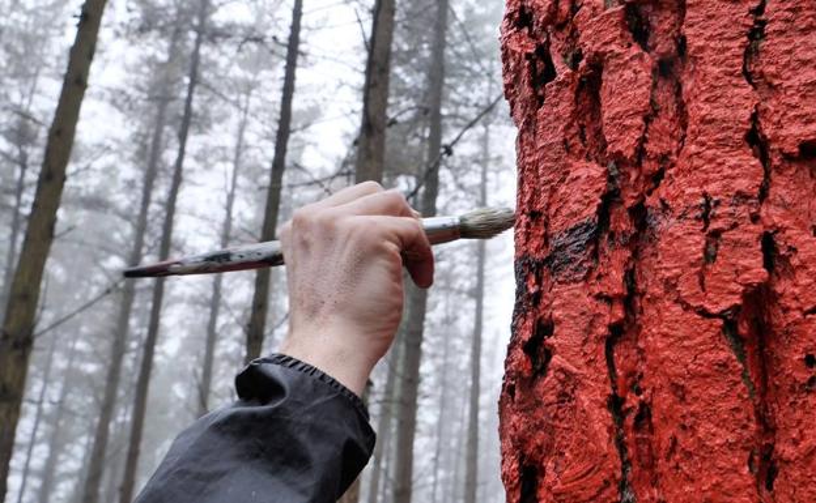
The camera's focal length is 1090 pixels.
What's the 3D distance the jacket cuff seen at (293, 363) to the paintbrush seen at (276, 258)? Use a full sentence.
In the real scene, the jacket cuff seen at (293, 363) and the paintbrush seen at (276, 258) are separated by 147 mm, point to point.
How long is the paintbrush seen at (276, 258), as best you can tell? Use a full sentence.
The physical length of the paintbrush seen at (276, 258) comes to roughly 291 mm.
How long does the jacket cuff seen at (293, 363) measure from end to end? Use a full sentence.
The longest measurement of the jacket cuff seen at (293, 363) is around 77 mm.
